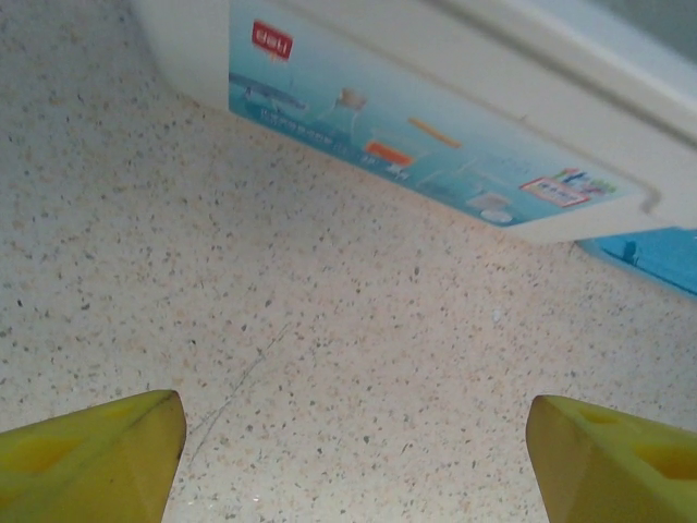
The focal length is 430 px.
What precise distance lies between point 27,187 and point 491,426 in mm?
296

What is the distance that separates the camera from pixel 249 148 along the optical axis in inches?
9.84

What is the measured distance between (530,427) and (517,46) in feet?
0.311

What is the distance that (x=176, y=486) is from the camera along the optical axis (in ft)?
0.695

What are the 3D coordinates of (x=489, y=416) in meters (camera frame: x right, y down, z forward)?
(0.090, 0.099, 0.269)

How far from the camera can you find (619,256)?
0.316m

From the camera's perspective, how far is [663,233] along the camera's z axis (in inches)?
13.02

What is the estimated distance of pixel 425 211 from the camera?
0.278 m

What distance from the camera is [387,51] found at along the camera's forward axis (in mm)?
140

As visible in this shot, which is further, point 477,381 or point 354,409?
point 477,381

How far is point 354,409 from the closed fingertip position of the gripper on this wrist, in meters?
0.160

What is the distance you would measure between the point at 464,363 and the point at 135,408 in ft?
0.735

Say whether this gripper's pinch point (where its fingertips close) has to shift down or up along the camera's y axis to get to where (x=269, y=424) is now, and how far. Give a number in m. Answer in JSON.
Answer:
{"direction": "down", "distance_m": 0.054}

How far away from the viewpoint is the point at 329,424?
0.783 ft

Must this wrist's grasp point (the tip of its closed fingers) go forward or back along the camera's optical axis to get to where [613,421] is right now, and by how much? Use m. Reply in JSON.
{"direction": "back", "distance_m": 0.018}

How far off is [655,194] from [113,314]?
0.836ft

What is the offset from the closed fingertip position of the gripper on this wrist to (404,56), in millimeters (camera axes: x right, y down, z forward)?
(17, -102, 46)

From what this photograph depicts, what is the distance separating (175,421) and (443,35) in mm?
121

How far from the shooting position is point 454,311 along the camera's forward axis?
0.896 feet

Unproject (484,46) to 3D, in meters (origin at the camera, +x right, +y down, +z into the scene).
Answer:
(0.038, -0.060, 0.117)

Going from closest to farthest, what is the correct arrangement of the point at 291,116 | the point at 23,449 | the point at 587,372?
the point at 23,449 < the point at 291,116 < the point at 587,372

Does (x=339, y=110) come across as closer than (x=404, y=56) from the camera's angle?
No

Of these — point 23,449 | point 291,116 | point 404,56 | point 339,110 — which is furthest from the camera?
point 291,116

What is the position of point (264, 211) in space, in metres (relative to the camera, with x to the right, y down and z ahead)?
(-0.049, -0.028, 0.247)

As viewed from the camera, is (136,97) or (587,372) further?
(587,372)

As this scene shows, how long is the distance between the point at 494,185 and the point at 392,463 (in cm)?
16.7

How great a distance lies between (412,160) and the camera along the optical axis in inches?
8.62
